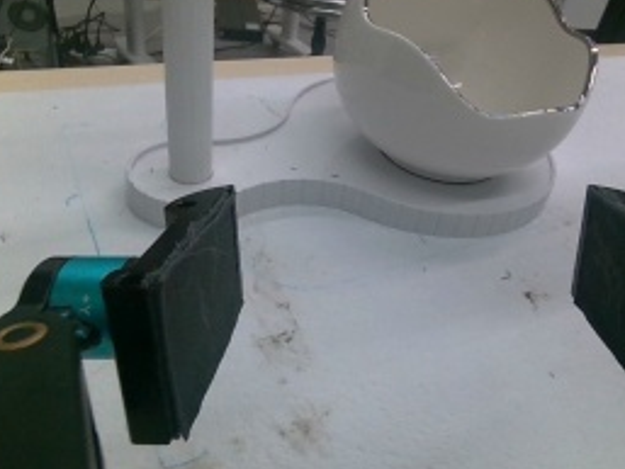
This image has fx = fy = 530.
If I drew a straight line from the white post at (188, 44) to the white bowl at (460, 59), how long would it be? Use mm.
That's roughly 184 millimetres.
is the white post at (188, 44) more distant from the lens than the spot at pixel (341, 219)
nope
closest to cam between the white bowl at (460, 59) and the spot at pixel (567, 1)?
Looks like the white bowl at (460, 59).
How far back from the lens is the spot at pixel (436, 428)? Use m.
Estimated at 0.18 metres.
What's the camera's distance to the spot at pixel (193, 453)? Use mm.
Maybe 170 millimetres.
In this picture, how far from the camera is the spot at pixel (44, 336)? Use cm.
Depth: 7 centimetres.
